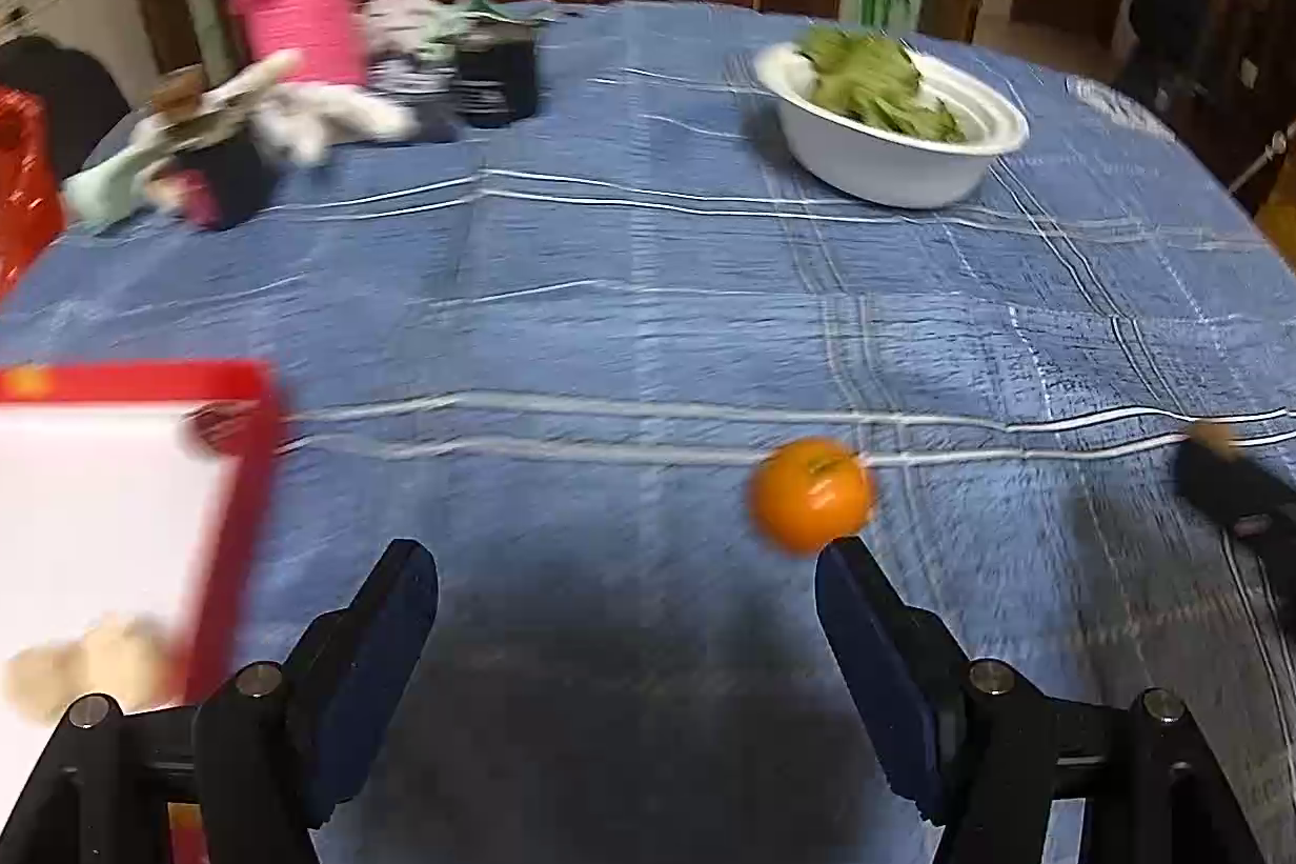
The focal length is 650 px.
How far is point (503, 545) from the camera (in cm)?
17.8
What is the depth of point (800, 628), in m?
0.162
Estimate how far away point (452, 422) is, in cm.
20.8
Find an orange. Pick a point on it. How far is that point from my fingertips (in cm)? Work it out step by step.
Where the fingertips would meet: pixel (623, 543), depth ~ 13.1 cm
Orange: pixel (811, 489), depth ~ 16.7 cm
Forward = object depth - fingertip depth = 16.7 - 13.1 = 3.6 cm
Right of the fingertips ~ 5.0 cm
Down from the fingertips ~ -0.4 cm
Total distance = sqrt(forward**2 + right**2 + down**2) = sqrt(3.6**2 + 5.0**2 + (-0.4)**2) = 6.2 cm
